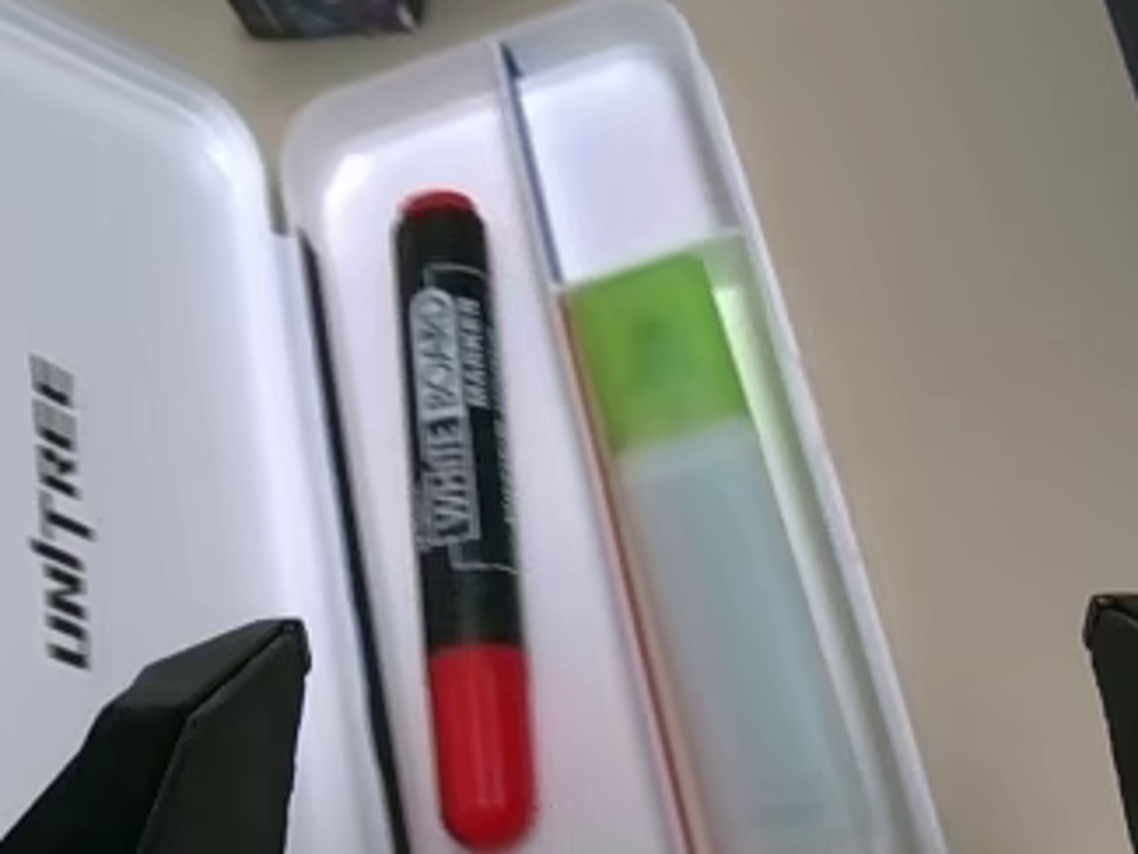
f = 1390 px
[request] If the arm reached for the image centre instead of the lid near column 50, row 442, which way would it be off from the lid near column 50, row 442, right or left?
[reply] right
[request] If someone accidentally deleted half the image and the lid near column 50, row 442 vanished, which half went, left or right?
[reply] left
